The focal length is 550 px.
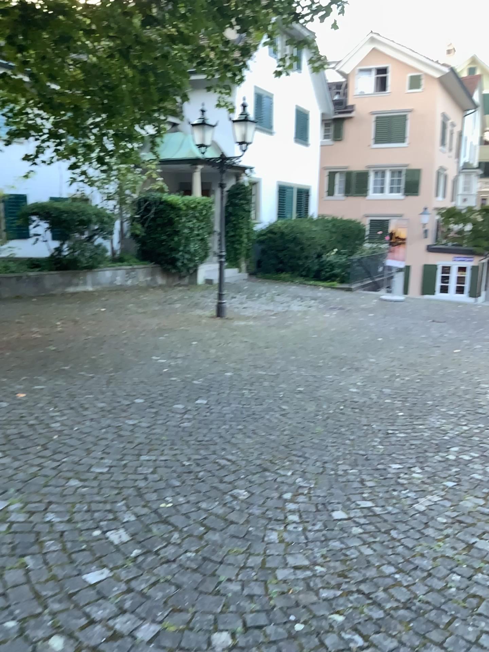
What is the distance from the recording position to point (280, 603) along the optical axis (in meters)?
2.09

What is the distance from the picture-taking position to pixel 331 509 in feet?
9.44

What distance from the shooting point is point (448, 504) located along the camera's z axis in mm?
3006

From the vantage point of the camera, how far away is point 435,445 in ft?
13.0

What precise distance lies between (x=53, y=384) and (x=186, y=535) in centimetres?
278

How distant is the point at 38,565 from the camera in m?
2.24

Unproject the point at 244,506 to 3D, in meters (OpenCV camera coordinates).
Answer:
(0.01, 0.99, 2.87)

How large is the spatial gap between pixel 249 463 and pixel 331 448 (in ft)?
2.23

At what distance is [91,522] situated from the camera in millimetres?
2604

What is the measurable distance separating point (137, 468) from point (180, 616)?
1.34m

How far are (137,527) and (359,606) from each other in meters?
1.08

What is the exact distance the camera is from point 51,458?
333 centimetres

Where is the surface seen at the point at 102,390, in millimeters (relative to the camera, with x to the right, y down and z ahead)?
(-1263, 632, 4863)

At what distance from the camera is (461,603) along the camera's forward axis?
214 centimetres

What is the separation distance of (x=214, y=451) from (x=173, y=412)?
33.6 inches

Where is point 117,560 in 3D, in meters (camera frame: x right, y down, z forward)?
(-0.54, 1.02, 2.31)

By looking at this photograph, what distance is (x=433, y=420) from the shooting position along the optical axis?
4.57 metres
